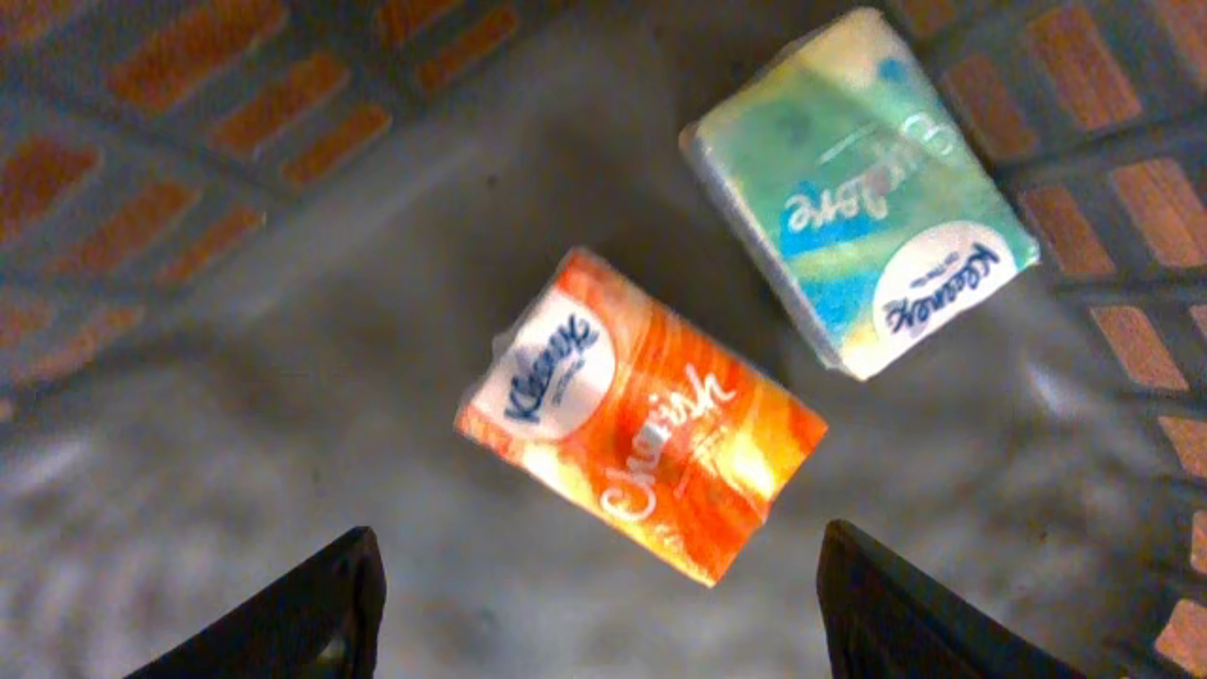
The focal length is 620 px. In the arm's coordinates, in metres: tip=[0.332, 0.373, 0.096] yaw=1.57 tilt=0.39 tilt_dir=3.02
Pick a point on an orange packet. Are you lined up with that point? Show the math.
Orange packet: at (617, 406)
Going straight down, the gripper lands at: (590, 477)
Gap right in the picture ≈ 0.006 m
Gap up in the picture ≈ 0.016 m
Picture right, in the arm's axes = (cos(yaw), sin(yaw)) = (cos(1.57), sin(1.57)) = (0.001, 1.000)
Picture up, in the arm's axes = (-sin(yaw), cos(yaw)) = (-1.000, 0.001)
Move = gap right × picture right + gap up × picture up = 0.006 × (0.001, 1.000) + 0.016 × (-1.000, 0.001) = (-0.016, 0.006) m
Goal = tip + move = (0.332, 0.373) + (-0.016, 0.006) = (0.316, 0.379) m
Length of the move = √((-0.016)² + 0.006²) = 0.017 m
Lined up (within 0.02 m)? 0.017 < 0.02, so yes
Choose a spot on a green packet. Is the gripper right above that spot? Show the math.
Green packet: at (874, 219)
Going straight down, the gripper lands at: (590, 477)
Gap right in the picture ≈ 0.065 m
Gap up in the picture ≈ 0.059 m
Picture right, in the arm's axes = (cos(yaw), sin(yaw)) = (cos(1.57), sin(1.57)) = (0.001, 1.000)
Picture up, in the arm's axes = (-sin(yaw), cos(yaw)) = (-1.000, 0.001)
Move = gap right × picture right + gap up × picture up = 0.065 × (0.001, 1.000) + 0.059 × (-1.000, 0.001) = (-0.059, 0.065) m
Goal = tip + move = (0.332, 0.373) + (-0.059, 0.065) = (0.273, 0.438) m
Length of the move = √((-0.059)² + 0.065²) = 0.088 m
Lined up (within 0.02 m)? 0.088 ≥ 0.02, so no
